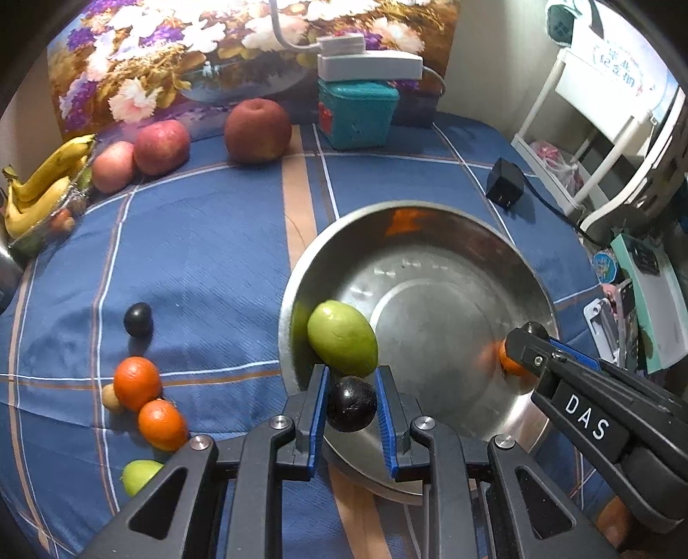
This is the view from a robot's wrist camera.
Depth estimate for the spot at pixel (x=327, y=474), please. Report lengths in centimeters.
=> roughly 14.6 centimeters
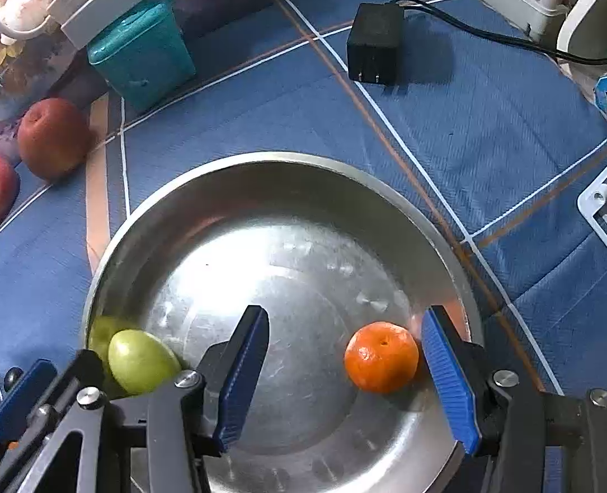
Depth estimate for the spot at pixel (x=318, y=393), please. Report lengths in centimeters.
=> roughly 17.6 centimeters
